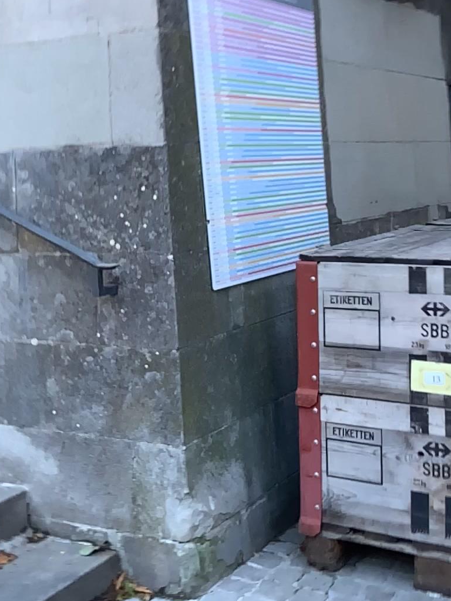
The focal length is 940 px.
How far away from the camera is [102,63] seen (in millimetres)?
2653

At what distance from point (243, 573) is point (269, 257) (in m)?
0.98

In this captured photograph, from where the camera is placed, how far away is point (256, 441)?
2.95 meters

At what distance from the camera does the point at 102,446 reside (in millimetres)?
2780

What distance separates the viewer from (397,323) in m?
2.67

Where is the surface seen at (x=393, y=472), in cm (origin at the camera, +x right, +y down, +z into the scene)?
(47, 49, 273)

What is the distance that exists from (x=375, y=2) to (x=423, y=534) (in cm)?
237

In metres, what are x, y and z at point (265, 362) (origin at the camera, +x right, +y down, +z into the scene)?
(0.12, 0.19, 2.95)

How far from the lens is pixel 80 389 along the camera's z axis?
9.18 feet

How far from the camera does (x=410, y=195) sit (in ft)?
14.6

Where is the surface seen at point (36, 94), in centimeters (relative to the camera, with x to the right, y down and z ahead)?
(-56, -62, 276)

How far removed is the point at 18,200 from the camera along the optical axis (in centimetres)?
283

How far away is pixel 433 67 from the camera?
4.70m

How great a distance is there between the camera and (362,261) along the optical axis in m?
2.74
